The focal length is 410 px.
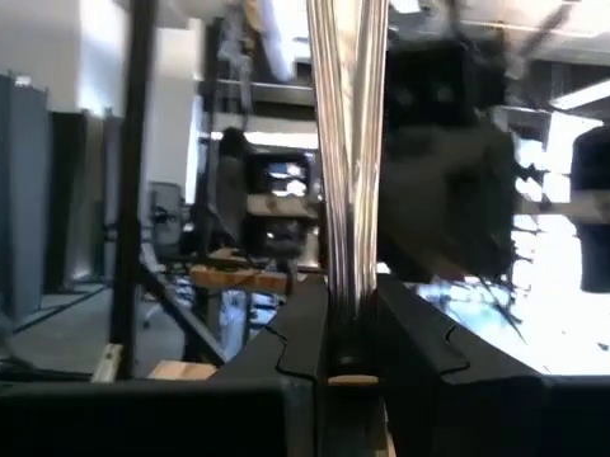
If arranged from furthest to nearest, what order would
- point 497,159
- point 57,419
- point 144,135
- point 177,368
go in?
point 177,368 > point 144,135 > point 497,159 > point 57,419

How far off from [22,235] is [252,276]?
7.621 feet

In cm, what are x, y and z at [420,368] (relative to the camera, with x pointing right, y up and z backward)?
(1.9, -2.3, -6.8)

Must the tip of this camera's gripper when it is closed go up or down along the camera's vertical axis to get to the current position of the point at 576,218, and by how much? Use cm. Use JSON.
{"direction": "up", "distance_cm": 2.1}

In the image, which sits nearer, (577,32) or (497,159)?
(497,159)

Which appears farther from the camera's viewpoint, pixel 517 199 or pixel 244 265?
pixel 244 265

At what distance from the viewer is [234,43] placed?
7.259 feet

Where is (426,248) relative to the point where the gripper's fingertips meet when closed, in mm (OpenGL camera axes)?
(30, 10, -38)

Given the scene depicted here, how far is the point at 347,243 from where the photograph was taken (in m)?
0.095

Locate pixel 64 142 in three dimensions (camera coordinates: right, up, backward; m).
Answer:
(-2.068, 0.738, -3.577)

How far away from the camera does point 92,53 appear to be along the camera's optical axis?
3.631 meters

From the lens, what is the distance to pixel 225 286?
5.424 feet

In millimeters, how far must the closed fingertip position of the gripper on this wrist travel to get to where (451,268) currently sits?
58

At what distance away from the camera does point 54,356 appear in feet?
8.412

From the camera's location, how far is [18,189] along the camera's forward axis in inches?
116.22

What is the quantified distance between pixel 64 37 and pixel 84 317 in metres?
2.372

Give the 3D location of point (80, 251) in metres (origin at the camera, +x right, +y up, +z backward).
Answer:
(-2.000, -0.209, -3.727)

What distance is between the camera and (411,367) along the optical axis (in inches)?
2.84

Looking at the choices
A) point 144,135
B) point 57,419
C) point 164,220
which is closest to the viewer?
point 57,419

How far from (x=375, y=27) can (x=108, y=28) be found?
4.362m

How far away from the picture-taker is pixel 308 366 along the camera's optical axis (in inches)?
2.45

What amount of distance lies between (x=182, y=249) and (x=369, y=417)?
1872mm

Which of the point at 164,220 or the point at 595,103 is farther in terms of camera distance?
the point at 595,103

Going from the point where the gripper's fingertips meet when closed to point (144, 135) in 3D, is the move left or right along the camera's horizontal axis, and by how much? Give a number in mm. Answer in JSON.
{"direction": "left", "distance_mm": 246}

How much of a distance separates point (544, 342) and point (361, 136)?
3.939m

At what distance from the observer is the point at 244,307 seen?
2823 millimetres

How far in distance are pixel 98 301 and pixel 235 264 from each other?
2.482 metres
